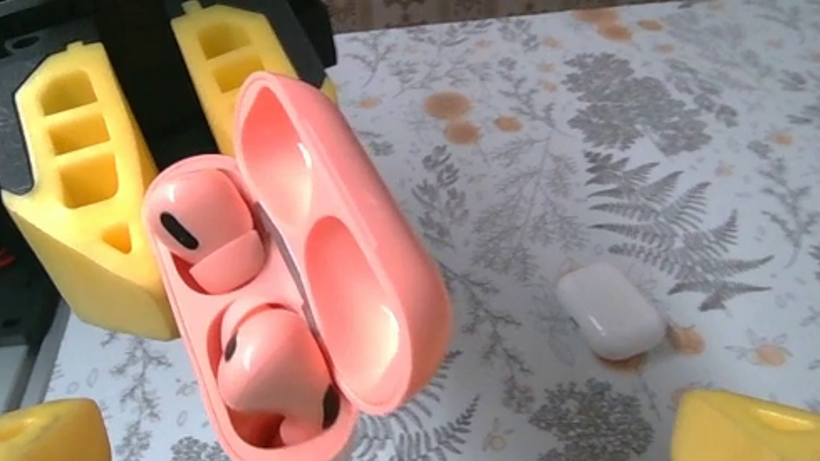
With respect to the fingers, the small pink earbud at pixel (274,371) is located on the left.
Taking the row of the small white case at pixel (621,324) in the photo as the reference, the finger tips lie below it.
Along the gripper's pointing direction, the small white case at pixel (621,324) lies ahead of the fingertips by 8.5 inches.
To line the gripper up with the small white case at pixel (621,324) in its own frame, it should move 5.1 inches right and 5.9 inches down.
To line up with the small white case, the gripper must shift right.
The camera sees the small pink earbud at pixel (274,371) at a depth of 3.5 inches.
